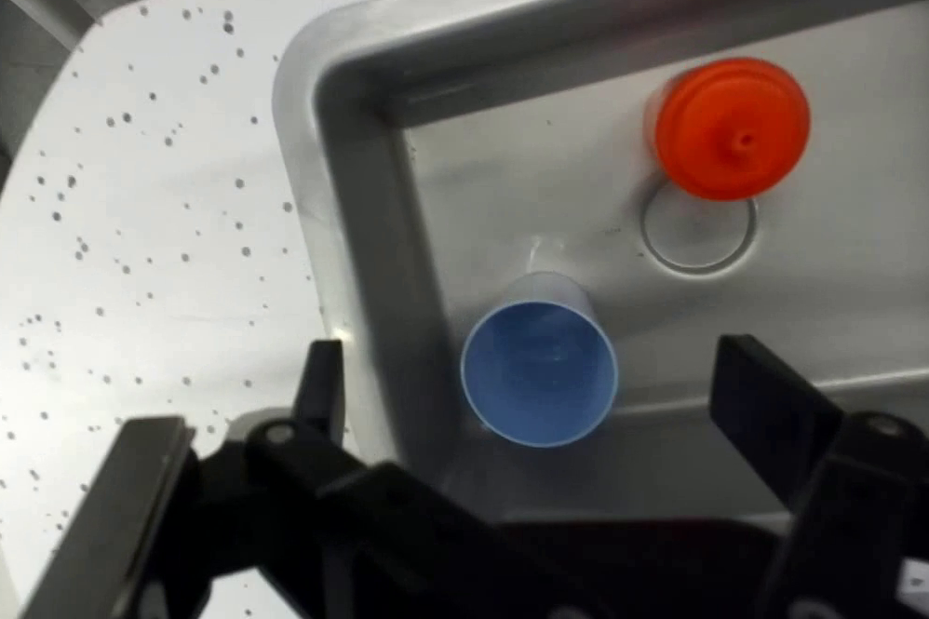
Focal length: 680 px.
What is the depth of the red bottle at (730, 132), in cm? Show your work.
True size ~ 3.4 cm
Endpoints: (730, 58), (730, 201)
Size in the image = 201 - 58 = 143 px
Distance = focal length * true size / size in the image = 680 * 3.4 / 143 = 16.2 cm
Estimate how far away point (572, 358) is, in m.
0.26
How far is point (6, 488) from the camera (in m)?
0.28
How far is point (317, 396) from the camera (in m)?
0.13
